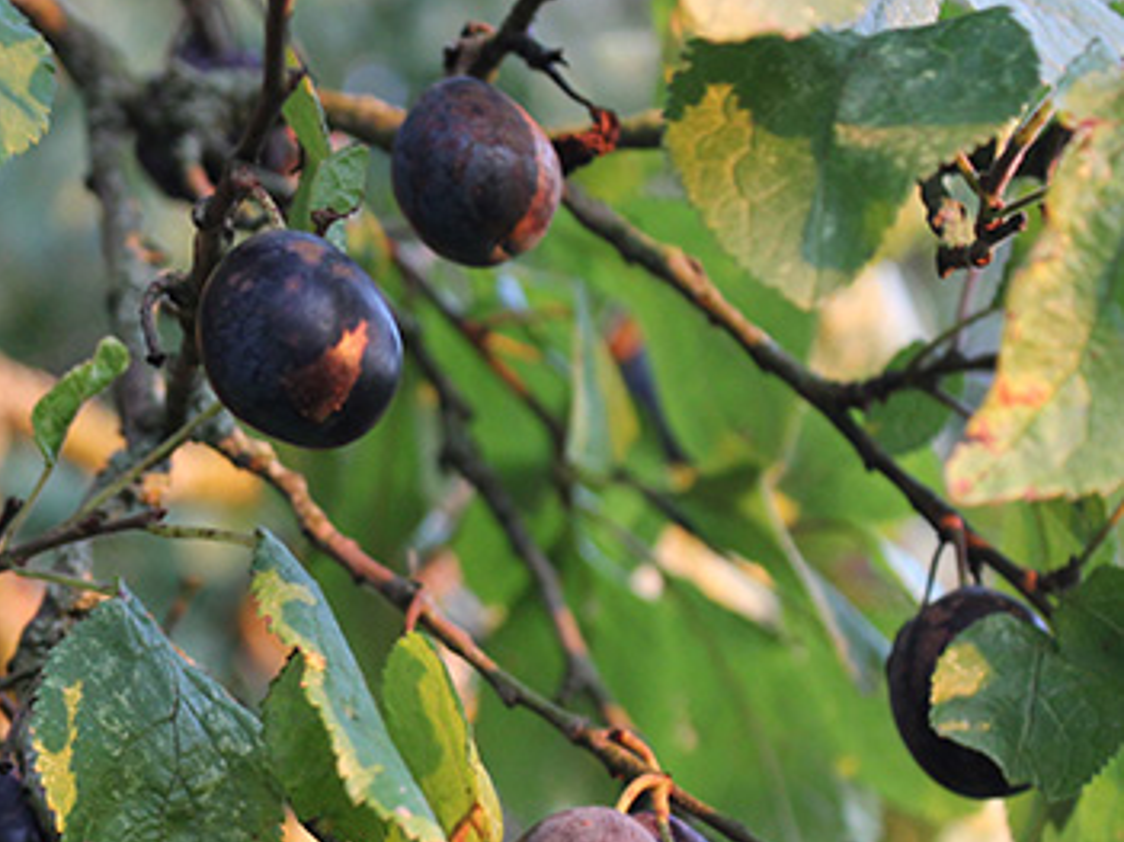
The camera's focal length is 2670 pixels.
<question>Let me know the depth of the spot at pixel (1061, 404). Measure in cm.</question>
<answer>About 32cm</answer>
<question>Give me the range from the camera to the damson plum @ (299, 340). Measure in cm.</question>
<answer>About 36cm</answer>
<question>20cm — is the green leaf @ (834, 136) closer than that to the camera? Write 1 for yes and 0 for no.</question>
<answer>0</answer>
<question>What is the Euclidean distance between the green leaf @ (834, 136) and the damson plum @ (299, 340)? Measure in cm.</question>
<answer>About 8cm</answer>
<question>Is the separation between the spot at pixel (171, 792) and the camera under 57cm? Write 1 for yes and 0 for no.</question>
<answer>1</answer>
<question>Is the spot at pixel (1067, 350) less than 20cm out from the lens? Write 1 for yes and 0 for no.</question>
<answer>0</answer>
